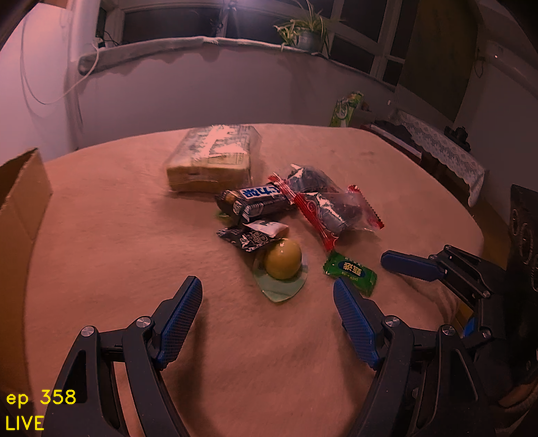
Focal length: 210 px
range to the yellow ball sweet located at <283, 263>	5.5 inches.
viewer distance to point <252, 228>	6.1 inches.
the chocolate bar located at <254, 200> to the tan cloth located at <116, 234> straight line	4.8 inches.
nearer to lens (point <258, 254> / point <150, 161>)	Point <258, 254>.
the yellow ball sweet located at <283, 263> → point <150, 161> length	8.3 inches.
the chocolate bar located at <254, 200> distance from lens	6.5 inches.
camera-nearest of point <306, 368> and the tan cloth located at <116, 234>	Point <306, 368>.
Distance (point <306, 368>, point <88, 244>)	7.4 inches.
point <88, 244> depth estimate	5.1 inches.
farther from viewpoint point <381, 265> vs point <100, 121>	Point <100, 121>.
